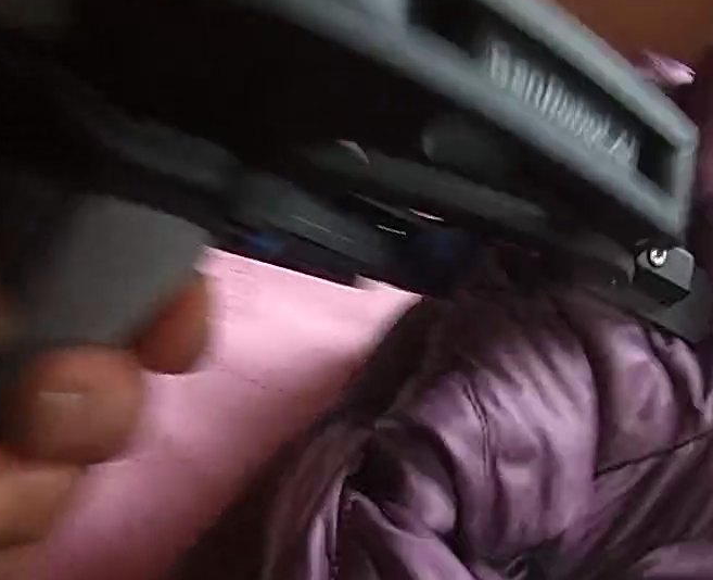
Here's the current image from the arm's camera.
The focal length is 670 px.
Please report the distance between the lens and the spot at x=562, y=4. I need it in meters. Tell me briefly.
Around 1.374 meters.
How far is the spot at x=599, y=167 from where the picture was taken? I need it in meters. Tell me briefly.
Estimated at 0.089 meters.
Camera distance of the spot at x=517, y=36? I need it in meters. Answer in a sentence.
The spot at x=517, y=36 sits about 0.082 meters away.
